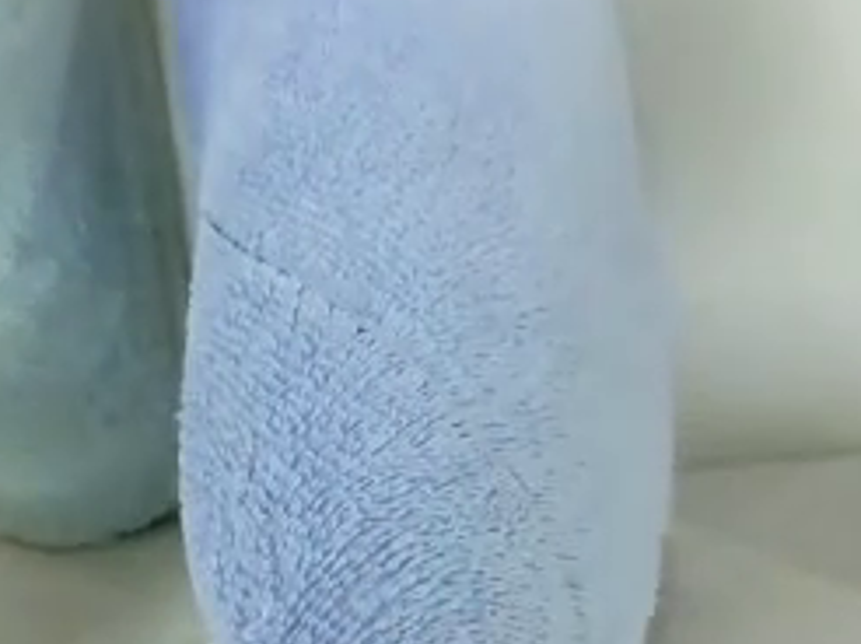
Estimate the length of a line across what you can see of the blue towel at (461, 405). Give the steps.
Physical size ≈ 5.9 cm
Edges: (184, 414), (670, 400)
Size in the image = √((670 - 184)² + (414 - 400)²) = 486 px
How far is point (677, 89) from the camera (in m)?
0.284
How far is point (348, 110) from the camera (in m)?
0.148
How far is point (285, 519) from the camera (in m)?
0.128
